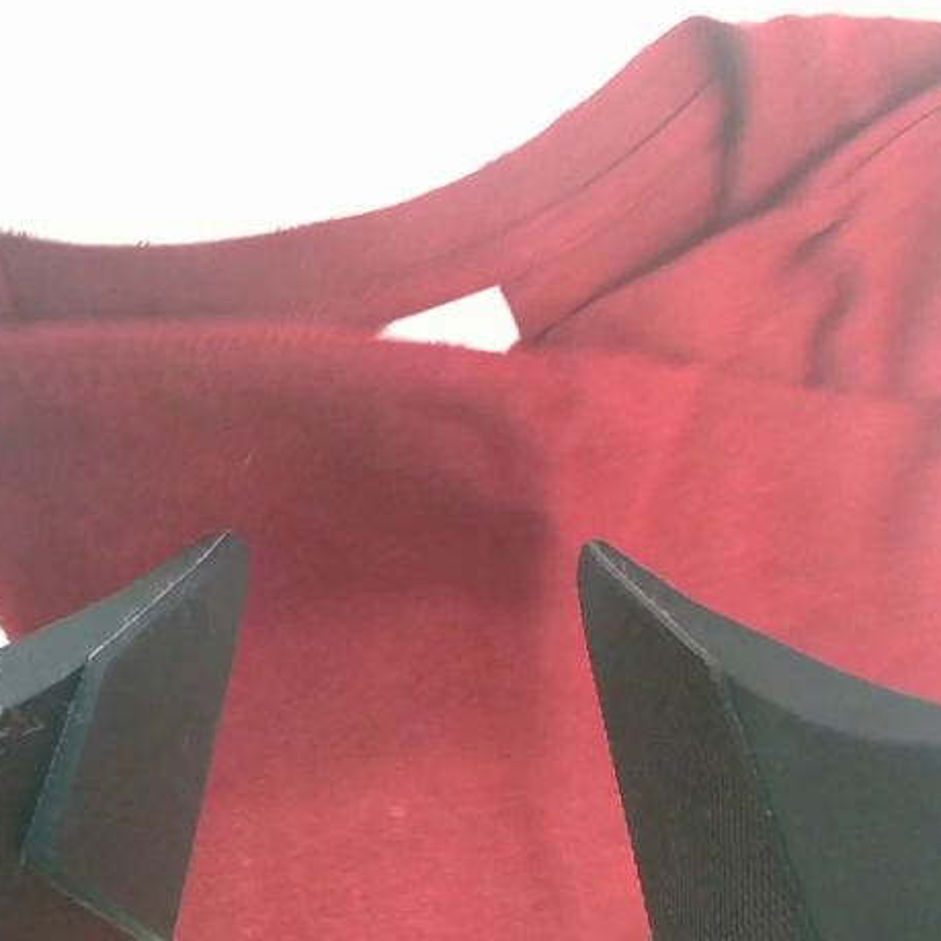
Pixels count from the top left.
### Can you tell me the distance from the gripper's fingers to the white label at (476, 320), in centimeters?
5.5

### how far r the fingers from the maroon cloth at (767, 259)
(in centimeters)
10.7

